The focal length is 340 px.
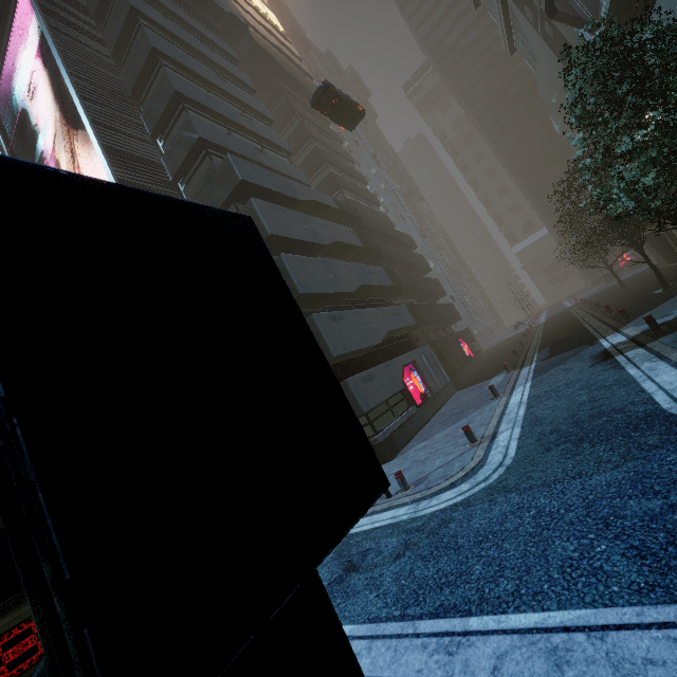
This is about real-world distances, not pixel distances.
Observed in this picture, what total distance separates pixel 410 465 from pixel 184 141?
18.1 meters

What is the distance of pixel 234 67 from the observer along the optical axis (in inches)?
955

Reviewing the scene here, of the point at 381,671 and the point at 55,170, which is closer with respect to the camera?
the point at 55,170

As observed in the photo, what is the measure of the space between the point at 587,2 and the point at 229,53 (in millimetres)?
22469

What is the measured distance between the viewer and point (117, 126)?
1686cm

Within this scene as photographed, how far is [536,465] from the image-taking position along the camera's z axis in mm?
6520

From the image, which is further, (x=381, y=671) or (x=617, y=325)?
(x=617, y=325)

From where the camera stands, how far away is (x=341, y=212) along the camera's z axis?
22.9m

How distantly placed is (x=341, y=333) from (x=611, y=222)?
16.0 meters

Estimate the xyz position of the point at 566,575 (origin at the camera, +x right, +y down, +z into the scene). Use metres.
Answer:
(2.50, 2.61, 3.71)

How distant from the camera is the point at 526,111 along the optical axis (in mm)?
60031

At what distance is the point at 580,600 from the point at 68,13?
3032 centimetres

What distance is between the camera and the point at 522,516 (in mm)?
5188

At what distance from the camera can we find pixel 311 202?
20.2 metres

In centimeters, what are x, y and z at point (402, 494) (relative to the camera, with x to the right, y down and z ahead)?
(163, 397, 862)

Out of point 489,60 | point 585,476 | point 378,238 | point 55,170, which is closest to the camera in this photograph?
point 55,170

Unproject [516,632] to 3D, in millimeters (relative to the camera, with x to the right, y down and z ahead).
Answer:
(1778, 2928, 3377)

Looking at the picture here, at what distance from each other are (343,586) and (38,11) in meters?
27.4

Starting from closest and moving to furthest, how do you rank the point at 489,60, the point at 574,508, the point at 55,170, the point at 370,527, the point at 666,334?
the point at 55,170, the point at 574,508, the point at 370,527, the point at 666,334, the point at 489,60

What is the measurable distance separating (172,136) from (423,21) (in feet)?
253

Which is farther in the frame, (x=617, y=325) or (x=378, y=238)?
(x=378, y=238)

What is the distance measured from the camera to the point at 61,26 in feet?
57.0

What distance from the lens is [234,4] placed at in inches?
1133
